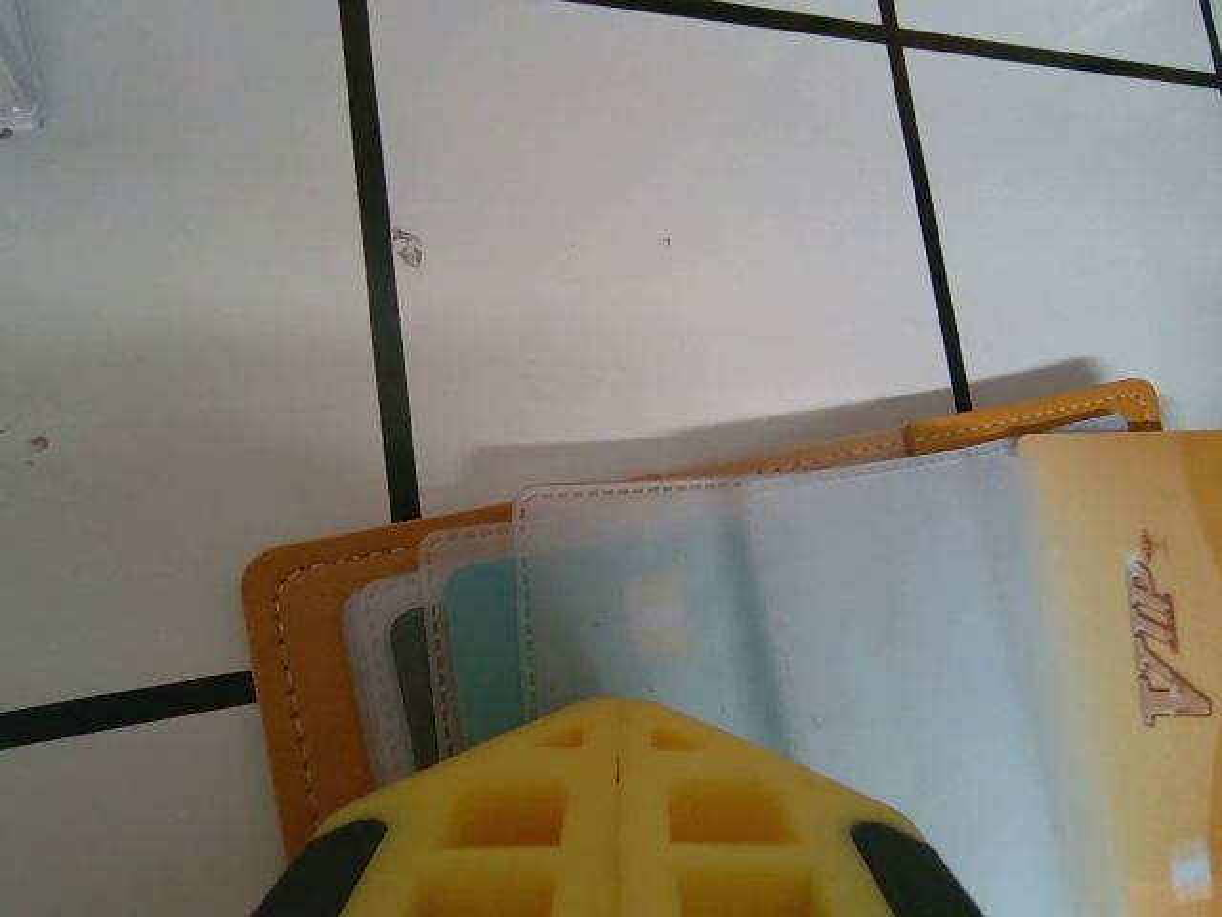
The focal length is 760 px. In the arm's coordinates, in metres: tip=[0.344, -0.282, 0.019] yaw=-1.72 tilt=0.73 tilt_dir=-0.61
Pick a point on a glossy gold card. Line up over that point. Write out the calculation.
Glossy gold card: at (1127, 612)
Spot straight below the gripper: (585, 723)
Offset right in the image: about 0.094 m
Offset up in the image: about 0.015 m
Image right, in the arm's axes = (cos(yaw), sin(yaw)) = (cos(-1.72), sin(-1.72)) = (-0.149, -0.989)
Image up, in the arm's axes = (-sin(yaw), cos(yaw)) = (0.989, -0.149)
Move = offset right * image right + offset up * image up = 0.094 * (-0.149, -0.989) + 0.015 * (0.989, -0.149) = (0.001, -0.095) m
Target = tip + move = (0.344, -0.282) + (0.001, -0.095) = (0.345, -0.377) m
Length of the move = sqrt(0.001^2 + (-0.095)^2) = 0.095 m
Lined up to begin with (within 0.02 m)? 0.095 >= 0.02, so no
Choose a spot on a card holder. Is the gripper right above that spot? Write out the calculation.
Card holder: at (289, 633)
Spot straight below the gripper: (585, 723)
Offset right in the image: about -0.039 m
Offset up in the image: about 0.012 m
Image right, in the arm's axes = (cos(yaw), sin(yaw)) = (cos(-1.72), sin(-1.72)) = (-0.149, -0.989)
Image up, in the arm's axes = (-sin(yaw), cos(yaw)) = (0.989, -0.149)
Move = offset right * image right + offset up * image up = -0.039 * (-0.149, -0.989) + 0.012 * (0.989, -0.149) = (0.018, 0.037) m
Target = tip + move = (0.344, -0.282) + (0.018, 0.037) = (0.362, -0.245) m
Length of the move = sqrt(0.018^2 + 0.037^2) = 0.041 m
Lined up (within 0.02 m)? 0.041 >= 0.02, so no
